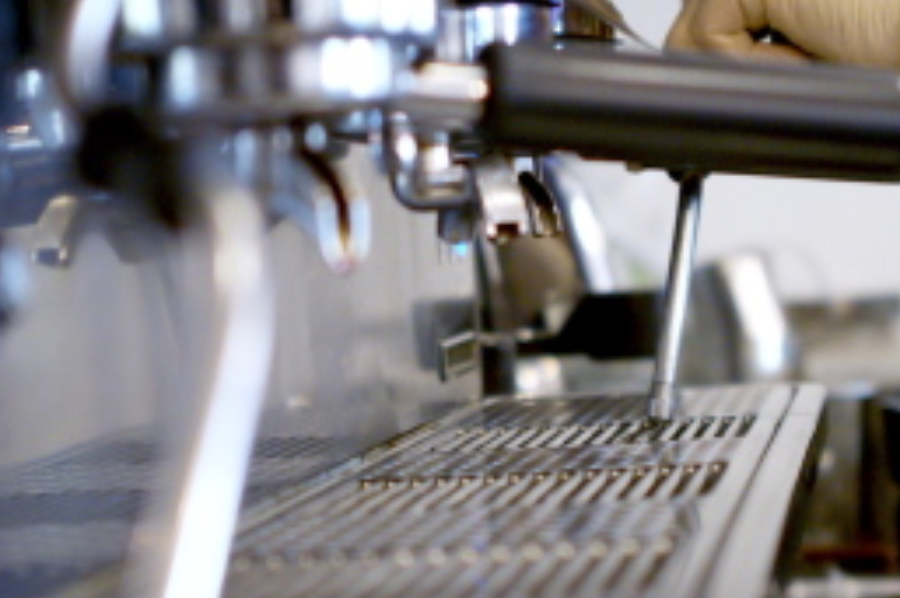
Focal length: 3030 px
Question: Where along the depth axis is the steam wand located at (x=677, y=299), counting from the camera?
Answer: 121.9 centimeters.

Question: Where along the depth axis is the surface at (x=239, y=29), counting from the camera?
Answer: 86.7 centimeters.

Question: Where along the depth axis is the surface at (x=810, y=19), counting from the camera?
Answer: 129.4 centimeters.

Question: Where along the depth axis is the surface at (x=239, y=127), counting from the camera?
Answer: 88.2 centimeters.

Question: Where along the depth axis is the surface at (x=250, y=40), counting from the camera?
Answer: 86.7 centimeters.

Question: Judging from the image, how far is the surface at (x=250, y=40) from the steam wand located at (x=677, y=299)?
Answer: 38.6 centimeters.

